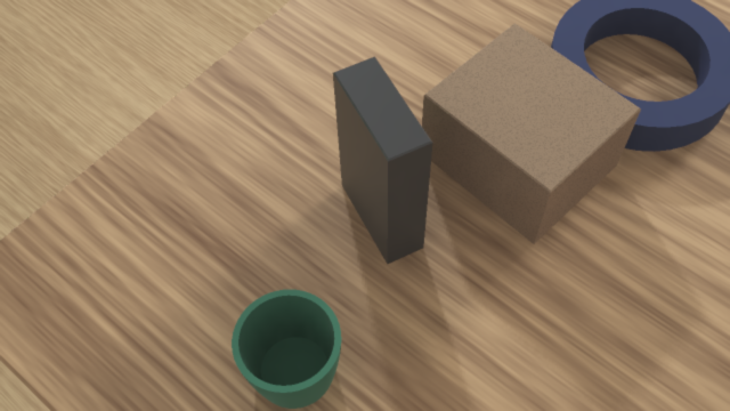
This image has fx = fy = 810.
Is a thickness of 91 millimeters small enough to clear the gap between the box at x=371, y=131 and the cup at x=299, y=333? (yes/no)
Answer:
no
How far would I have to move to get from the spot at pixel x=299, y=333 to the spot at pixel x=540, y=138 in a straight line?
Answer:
about 163 millimeters
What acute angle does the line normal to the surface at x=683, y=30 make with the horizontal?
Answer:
about 1 degree
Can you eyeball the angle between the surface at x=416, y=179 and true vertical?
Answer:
about 0 degrees
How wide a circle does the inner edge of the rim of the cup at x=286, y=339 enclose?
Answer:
about 46 millimeters
